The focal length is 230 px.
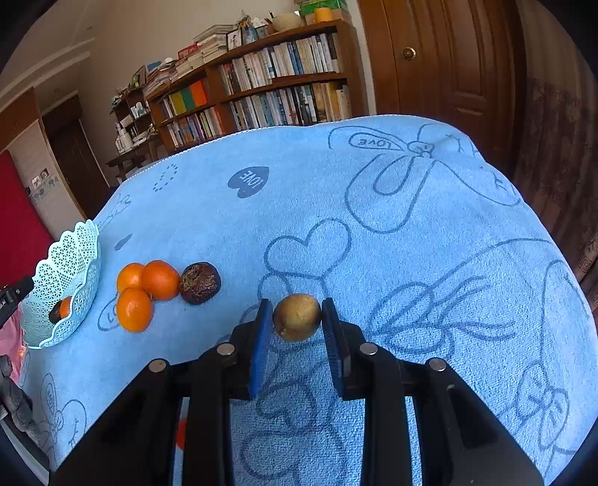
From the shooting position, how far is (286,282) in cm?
17.8

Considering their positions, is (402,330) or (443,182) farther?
(443,182)

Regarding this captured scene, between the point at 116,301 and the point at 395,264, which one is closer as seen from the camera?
the point at 395,264

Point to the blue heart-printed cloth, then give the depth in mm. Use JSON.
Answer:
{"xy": [411, 243], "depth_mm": 177}

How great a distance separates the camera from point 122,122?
72.52 inches

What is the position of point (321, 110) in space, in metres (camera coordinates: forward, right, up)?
(1.006, 0.123, 0.680)

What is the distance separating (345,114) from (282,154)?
81.7 cm

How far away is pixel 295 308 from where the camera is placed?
11.6 centimetres

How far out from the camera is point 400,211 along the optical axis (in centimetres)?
20.3

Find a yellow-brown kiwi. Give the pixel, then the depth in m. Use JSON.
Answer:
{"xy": [297, 317], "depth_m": 0.115}

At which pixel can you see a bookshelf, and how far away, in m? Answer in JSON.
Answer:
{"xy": [258, 90], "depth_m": 1.031}

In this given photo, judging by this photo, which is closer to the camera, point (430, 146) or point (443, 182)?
point (443, 182)

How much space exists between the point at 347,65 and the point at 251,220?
3.241ft

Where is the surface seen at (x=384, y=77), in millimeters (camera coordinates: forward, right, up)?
(874, 440, 853)

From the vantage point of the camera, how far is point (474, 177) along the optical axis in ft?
0.699

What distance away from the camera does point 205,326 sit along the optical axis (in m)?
0.164

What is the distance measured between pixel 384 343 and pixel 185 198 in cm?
32.7

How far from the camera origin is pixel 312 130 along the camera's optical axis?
14.59 inches

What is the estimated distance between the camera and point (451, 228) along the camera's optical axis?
17.6cm

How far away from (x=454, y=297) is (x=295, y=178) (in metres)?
0.228

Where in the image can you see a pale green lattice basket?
(65, 269)

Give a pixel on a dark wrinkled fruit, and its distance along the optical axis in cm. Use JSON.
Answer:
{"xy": [200, 283], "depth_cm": 17.7}
